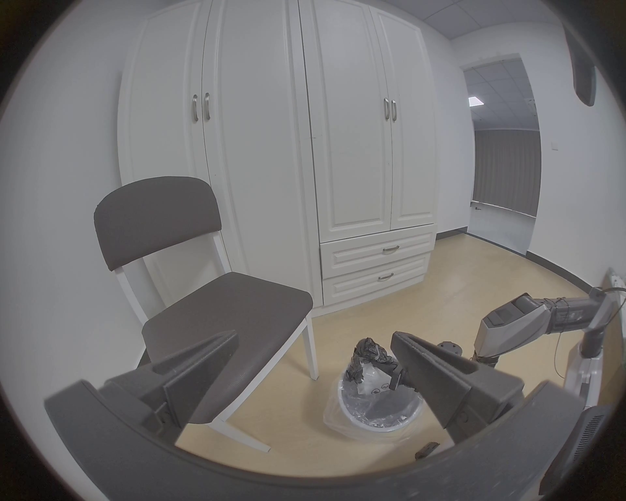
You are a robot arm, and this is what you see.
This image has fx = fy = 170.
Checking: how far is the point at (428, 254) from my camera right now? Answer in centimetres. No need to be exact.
101 cm
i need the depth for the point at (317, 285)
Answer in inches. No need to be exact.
33 in
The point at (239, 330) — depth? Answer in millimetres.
328 mm
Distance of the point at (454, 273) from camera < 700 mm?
no
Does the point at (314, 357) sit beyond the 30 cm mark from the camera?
yes
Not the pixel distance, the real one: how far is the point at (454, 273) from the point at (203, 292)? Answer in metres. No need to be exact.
1.67 m
